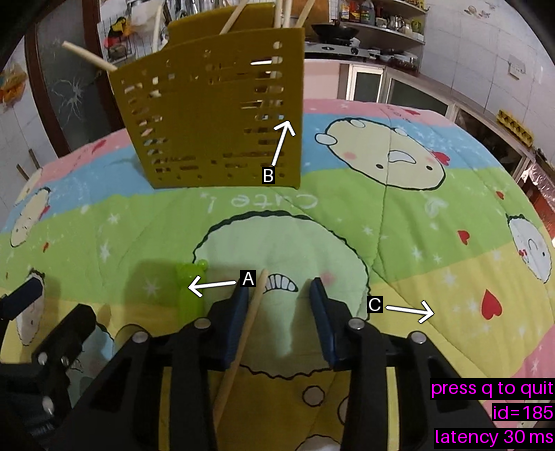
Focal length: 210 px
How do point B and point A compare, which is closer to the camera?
Point A is closest.

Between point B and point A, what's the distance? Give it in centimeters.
I get 12.7 centimeters.

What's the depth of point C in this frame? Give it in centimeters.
Roughly 10.4 centimeters.

